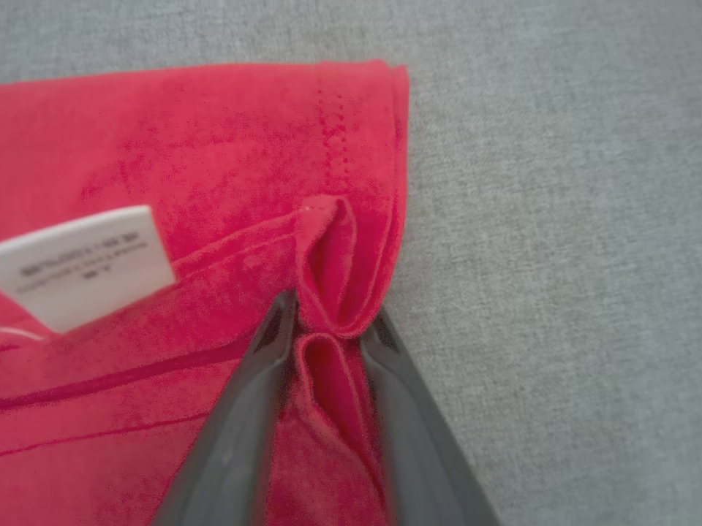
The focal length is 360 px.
pixel x=227, y=358 depth (from camera): 3.7 in
line length pixel x=266, y=128 to pixel x=227, y=358: 2.5 in
pixel x=427, y=345 z distance from camera: 3.8 in
